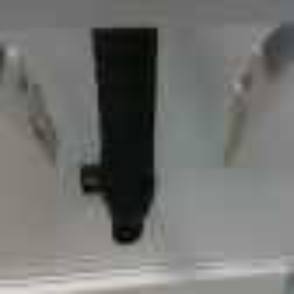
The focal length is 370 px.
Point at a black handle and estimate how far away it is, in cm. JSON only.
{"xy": [127, 131], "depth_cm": 19.7}
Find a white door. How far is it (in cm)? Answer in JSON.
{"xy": [201, 236], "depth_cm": 34.3}
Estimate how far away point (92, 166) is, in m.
0.291
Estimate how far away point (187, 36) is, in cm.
26.1
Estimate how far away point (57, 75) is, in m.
0.261
